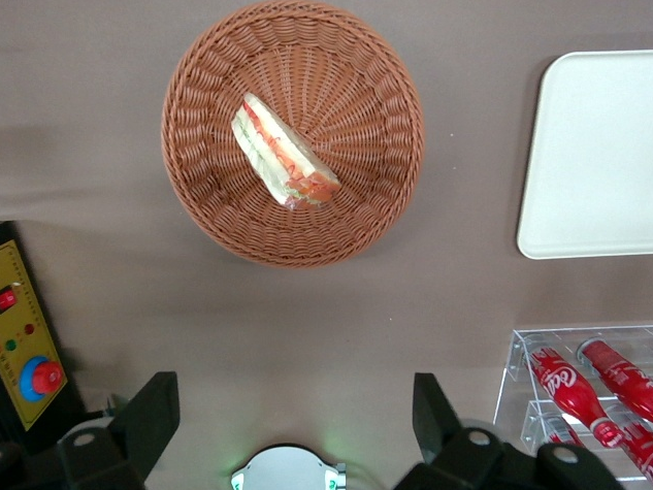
1. How far does the camera sit from the spot at (324, 169) in millimeters? Use a full sentence.
In this image, the depth of the spot at (324, 169) is roughly 420 millimetres.
2. The spot at (385, 359): less than 1500 millimetres from camera?
Yes
3. What distance is the spot at (69, 363) from the camera at in millimeters? Use a full sentence.
The picture puts the spot at (69, 363) at a depth of 602 millimetres.
4. Which is nearer to us in this shot, the spot at (611, 28) or the spot at (266, 169)? Use a full sentence.
The spot at (611, 28) and the spot at (266, 169) differ in depth, and the closer of them is the spot at (266, 169).
5. Where along the depth axis is the spot at (542, 13), counting from the camera in millimeters? Use a full sentence.
The distance from the camera to the spot at (542, 13) is 461 millimetres.
6. What's the 3D distance the spot at (611, 28) to the spot at (242, 35) in millimeters? Use a full sentence.
The spot at (242, 35) lies at a distance from the spot at (611, 28) of about 425 millimetres.
7. What's the depth to the spot at (242, 35) in millimeters? Use a full sentence.
Along the camera's viewing axis, the spot at (242, 35) is 419 millimetres out.
